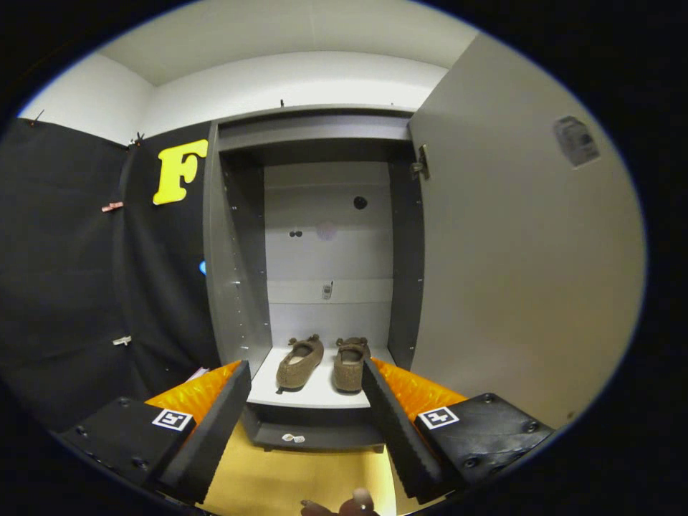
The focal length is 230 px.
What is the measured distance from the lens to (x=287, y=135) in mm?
319

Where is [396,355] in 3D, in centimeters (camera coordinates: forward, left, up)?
(53.4, -14.1, -27.7)

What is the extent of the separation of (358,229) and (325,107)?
377mm

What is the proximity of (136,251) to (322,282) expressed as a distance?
79.7 centimetres

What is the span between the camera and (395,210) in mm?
554

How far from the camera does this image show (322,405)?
37.2 cm

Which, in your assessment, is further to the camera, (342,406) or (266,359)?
(266,359)

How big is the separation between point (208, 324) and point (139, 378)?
0.546m

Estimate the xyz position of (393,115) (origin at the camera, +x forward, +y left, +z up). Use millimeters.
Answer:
(317, -94, 272)

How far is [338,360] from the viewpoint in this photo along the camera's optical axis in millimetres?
458

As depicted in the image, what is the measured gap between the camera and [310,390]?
1.380ft

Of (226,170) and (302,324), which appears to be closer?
(226,170)

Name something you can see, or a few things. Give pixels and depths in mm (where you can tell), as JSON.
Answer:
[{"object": "yellow-tan floor", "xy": [289, 479]}, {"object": "tall grey shoe cabinet", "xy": [235, 251], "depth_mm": 418}]

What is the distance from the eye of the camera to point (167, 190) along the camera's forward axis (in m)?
0.698

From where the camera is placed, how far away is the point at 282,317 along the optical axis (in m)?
0.639

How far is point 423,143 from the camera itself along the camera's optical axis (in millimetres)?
306

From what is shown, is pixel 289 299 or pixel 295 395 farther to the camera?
pixel 289 299

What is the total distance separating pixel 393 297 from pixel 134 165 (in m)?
1.218
